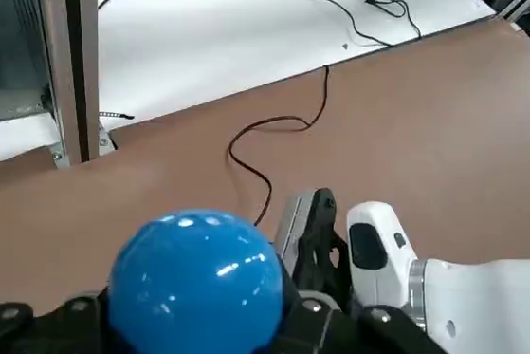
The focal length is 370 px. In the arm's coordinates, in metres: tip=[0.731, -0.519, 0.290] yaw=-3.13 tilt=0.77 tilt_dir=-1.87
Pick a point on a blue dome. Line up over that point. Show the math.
Blue dome: at (195, 302)
Going straight down, the gripper lands at: (208, 269)
Error right in the image ≈ -0.014 m
Error up in the image ≈ -0.024 m
Image right, in the arm's axes = (cos(yaw), sin(yaw)) = (cos(-3.13), sin(-3.13)) = (-1.000, -0.012)
Image up, in the arm's axes = (-sin(yaw), cos(yaw)) = (0.012, -1.000)
Move = error right · image right + error up · image up = -0.014 · (-1.000, -0.012) + (-0.024) · (0.012, -1.000) = (0.014, 0.024) m
New position = tip + move = (0.731, -0.519) + (0.014, 0.024) = (0.745, -0.495) m
Distance to move = √(0.014² + 0.024²) = 0.028 m
Lined up before the move (within 0.02 m)? 0.028 ≥ 0.02, so no
